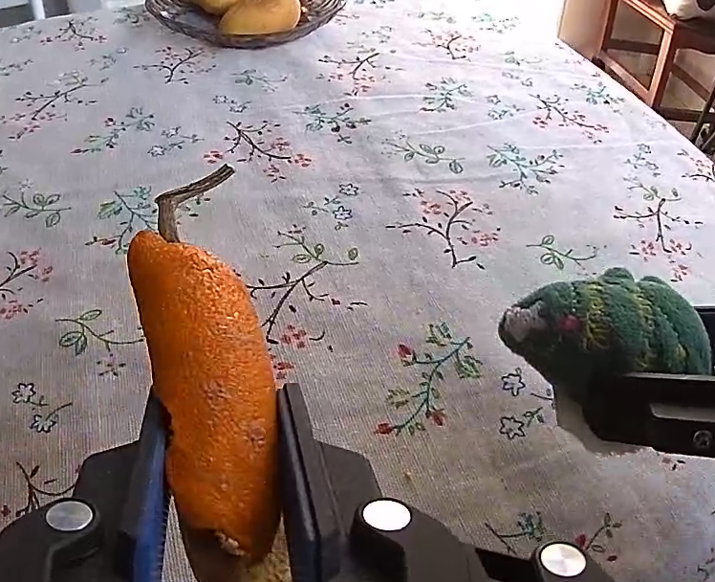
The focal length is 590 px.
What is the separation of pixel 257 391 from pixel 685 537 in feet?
0.512

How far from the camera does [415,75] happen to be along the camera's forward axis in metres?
0.367

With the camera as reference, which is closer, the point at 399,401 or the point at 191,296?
the point at 191,296

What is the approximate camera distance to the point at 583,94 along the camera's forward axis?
372 mm

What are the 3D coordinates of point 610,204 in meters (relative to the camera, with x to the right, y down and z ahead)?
(0.134, -0.042, 0.287)

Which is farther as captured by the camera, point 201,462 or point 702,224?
point 702,224

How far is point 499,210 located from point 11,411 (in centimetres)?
22.3

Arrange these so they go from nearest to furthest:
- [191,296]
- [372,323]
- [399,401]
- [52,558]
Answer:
1. [52,558]
2. [191,296]
3. [399,401]
4. [372,323]

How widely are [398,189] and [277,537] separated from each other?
0.206 meters

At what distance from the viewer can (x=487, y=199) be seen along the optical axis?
0.915 ft

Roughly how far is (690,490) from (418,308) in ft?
0.412

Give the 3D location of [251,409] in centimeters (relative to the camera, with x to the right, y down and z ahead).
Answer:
(-1.8, 2.1, 10.4)

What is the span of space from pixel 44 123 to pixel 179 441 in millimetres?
270

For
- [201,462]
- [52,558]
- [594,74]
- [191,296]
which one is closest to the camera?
[52,558]

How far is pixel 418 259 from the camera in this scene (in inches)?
9.59

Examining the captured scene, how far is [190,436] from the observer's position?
0.097m

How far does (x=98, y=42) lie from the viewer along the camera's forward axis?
0.367 metres

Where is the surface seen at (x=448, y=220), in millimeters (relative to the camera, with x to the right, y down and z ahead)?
(42, -31, 265)

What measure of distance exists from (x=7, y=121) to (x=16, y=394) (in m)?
0.199

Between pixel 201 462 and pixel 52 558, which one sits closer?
pixel 52 558

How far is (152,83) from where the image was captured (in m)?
0.330

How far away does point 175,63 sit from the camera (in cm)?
35.0

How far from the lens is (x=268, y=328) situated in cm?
20.9
